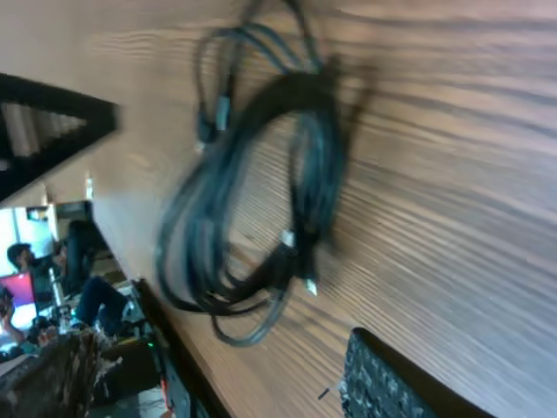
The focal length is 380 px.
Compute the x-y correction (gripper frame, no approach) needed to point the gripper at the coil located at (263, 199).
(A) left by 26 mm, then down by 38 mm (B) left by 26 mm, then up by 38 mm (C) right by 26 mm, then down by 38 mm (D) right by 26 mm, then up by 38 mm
C
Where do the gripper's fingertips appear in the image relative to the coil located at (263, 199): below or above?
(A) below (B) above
A
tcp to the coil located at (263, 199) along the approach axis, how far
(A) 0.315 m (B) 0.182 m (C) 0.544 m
B
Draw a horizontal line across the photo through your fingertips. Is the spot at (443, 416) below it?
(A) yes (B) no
A
